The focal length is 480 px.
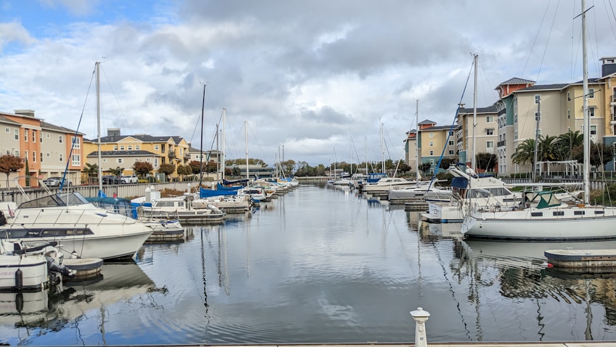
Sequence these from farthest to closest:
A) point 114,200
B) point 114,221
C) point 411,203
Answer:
point 411,203
point 114,200
point 114,221

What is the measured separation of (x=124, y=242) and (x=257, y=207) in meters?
37.9

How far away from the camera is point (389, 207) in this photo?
59.8m

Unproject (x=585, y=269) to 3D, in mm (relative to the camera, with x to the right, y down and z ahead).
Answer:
(12211, 4201, 21078)

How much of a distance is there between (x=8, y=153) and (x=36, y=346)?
5167cm

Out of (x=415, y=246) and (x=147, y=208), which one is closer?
(x=415, y=246)

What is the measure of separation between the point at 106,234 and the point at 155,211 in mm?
17874

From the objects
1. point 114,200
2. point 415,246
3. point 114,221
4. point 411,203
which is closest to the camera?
point 114,221

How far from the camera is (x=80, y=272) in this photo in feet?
67.3

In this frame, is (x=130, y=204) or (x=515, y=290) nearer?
(x=515, y=290)

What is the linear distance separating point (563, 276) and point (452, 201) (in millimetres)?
20535

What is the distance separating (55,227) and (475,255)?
846 inches

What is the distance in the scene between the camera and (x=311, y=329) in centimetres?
1449

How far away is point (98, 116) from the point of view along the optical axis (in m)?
38.3

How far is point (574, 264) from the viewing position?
21.2 metres

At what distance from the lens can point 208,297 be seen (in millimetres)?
18250

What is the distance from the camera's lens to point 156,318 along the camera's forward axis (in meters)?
15.7

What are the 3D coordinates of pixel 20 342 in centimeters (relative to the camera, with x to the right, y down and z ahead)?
(-818, 480, 1363)

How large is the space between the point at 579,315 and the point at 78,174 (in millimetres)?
74966

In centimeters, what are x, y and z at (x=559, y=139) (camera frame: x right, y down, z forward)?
(3131, -423, 5975)

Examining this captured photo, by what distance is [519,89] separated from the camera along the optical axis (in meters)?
76.5

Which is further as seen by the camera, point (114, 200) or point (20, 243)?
point (114, 200)

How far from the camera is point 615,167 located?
5912 cm
